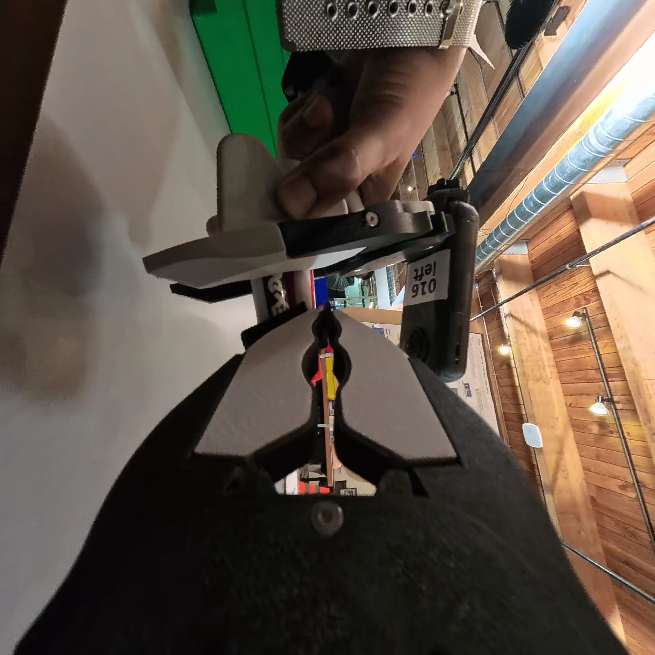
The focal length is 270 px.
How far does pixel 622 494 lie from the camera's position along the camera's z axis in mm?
2620

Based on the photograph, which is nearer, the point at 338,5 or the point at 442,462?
the point at 442,462

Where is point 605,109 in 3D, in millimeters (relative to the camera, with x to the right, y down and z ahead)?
(2022, -1589, 2002)

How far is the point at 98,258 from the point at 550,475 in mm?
4280

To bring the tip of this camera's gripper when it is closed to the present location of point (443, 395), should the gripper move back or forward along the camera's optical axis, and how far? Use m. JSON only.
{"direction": "back", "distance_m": 0.063}

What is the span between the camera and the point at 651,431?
203.1 cm

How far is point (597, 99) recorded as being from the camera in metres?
2.04

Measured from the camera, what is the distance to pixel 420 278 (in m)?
0.18

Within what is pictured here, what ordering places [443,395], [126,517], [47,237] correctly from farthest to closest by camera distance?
[47,237] > [443,395] > [126,517]

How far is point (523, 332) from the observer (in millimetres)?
3396

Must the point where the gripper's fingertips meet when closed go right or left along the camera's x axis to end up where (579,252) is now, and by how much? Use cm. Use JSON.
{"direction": "right", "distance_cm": 264.1}

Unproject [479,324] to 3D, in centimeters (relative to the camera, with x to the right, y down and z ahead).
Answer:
(253.9, -4.8, 458.1)

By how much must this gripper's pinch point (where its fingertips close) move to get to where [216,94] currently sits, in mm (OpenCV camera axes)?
(-120, -246, 152)

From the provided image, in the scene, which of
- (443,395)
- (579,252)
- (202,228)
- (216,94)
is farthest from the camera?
(579,252)

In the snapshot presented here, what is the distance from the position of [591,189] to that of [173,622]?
353.5cm

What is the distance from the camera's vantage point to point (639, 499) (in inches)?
90.09

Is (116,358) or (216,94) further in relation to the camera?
(216,94)

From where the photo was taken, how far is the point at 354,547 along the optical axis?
0.05 meters

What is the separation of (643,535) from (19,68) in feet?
13.83

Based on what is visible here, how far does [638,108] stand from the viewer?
5.228ft

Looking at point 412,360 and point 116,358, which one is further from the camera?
point 116,358

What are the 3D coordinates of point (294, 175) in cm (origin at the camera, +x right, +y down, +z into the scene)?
(-1.4, -6.4, 11.6)

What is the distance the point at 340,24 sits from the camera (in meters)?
0.11

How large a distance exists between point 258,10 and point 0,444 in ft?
1.14

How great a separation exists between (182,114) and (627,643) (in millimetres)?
5010

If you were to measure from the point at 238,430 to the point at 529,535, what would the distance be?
6.5 cm

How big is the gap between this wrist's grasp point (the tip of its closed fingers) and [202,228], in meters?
0.17
